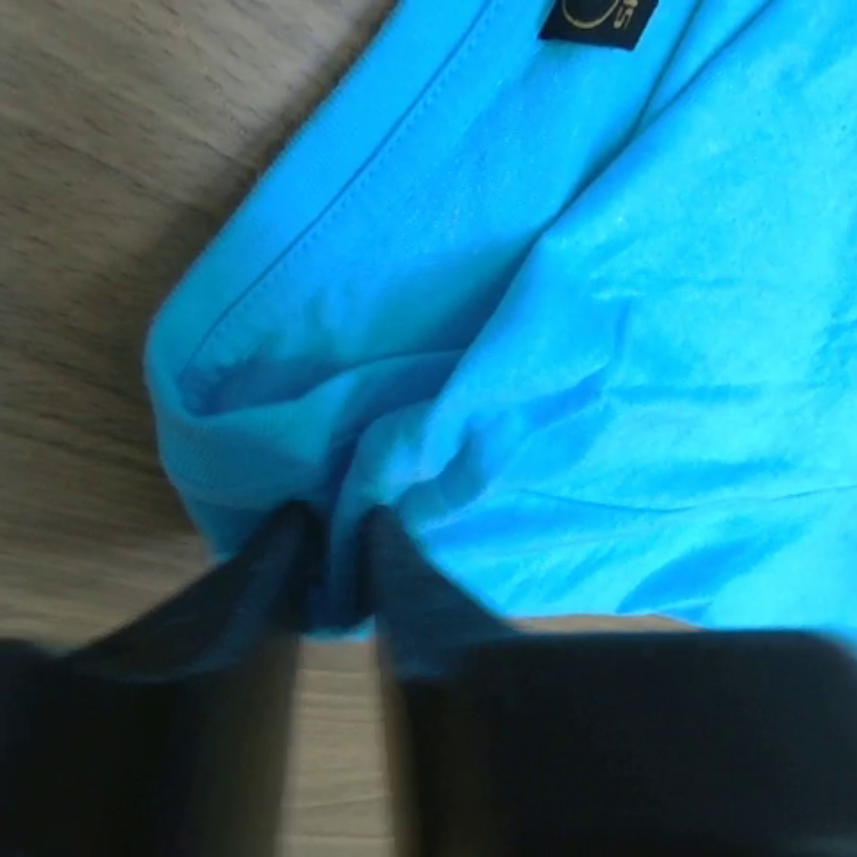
How far are the tips of the gripper jaws from the small dark label at (582, 27) in m? Leave out the unit.
0.099
Lateral shift needed to align the end effector with the cloth at (579, 304) in m?
right 0.048
What is the remaining forward travel for the fingers to reach the cloth at (579, 304) in m? Leave out the unit.
0.024
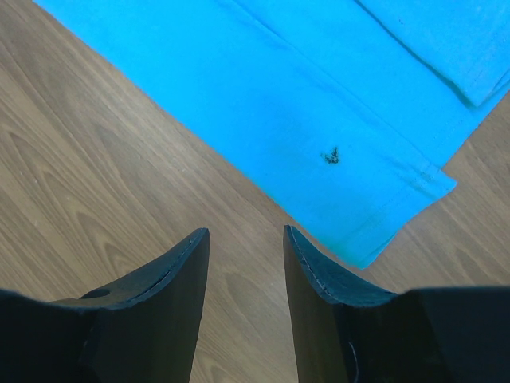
How far are the tips of the gripper jaws from the cloth at (298, 88) in m? Leave out the unit.
0.119
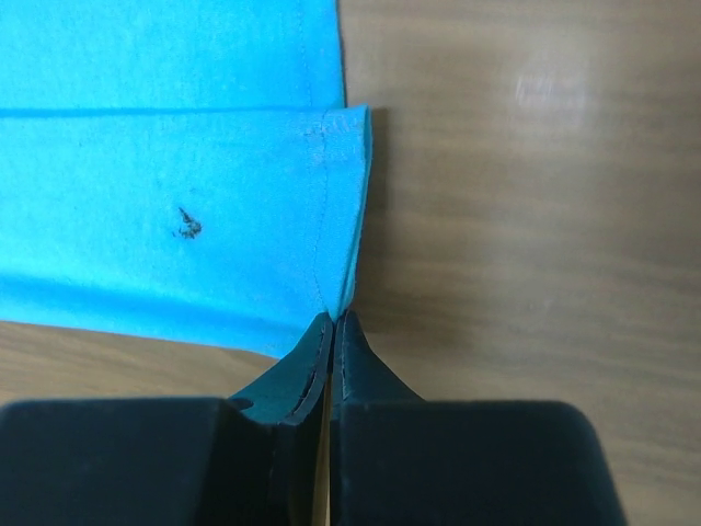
How far are the tips of the gripper jaws from the cloth at (186, 158) in m? Leave out the unit.
0.078
